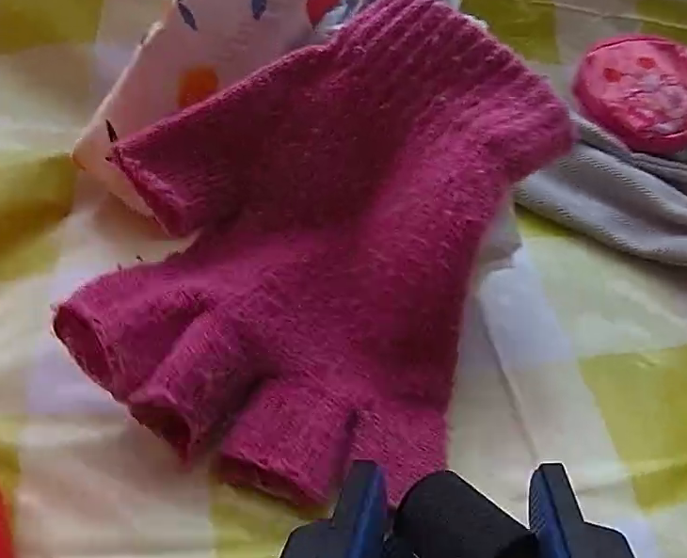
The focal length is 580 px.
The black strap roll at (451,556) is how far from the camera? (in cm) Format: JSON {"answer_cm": 10.3}
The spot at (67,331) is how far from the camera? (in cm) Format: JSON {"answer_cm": 13.6}
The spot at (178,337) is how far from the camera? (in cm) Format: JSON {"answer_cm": 14.1}
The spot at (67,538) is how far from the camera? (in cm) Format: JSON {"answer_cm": 12.7}
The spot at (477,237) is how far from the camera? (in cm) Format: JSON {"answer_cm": 14.5}
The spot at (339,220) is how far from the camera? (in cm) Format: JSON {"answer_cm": 16.5}
